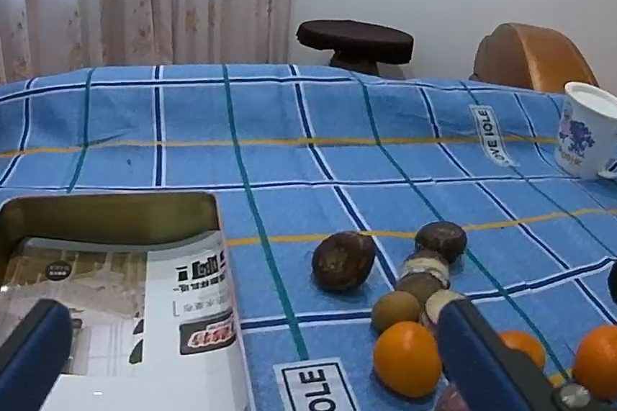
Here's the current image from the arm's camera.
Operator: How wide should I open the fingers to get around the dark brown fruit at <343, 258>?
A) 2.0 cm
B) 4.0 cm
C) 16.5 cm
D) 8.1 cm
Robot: B
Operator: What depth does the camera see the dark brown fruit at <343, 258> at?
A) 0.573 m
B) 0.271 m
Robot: B
